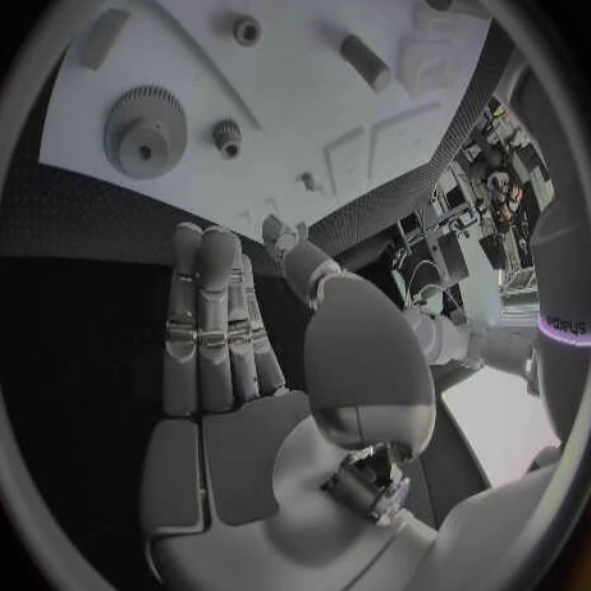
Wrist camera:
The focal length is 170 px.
What distance separates the much smaller gear at (228, 137) from the camera? Reply in plain English.
Answer:
Along the camera's viewing axis, the much smaller gear at (228, 137) is 9.9 centimetres out.
is the spot at pixel (331, 196) more distant from the lens than the spot at pixel (316, 147)
Answer:
Yes.
I'm trying to figure out how much farther back the spot at pixel (205, 169) is than the spot at pixel (210, 123). Any idea? Reply in plain English.
Answer:
Behind the spot at pixel (210, 123), at a greater camera distance, sits the spot at pixel (205, 169), by 3.6 centimetres.
Depth of the spot at pixel (169, 209) from the viewer? Reply in plain English.
Answer:
From where the picture was taken, the spot at pixel (169, 209) is about 14.9 centimetres away.
Find the distance between the spot at pixel (269, 174) and the camera. Reply in plain English.
Answer:
The picture puts the spot at pixel (269, 174) at a depth of 17.7 centimetres.
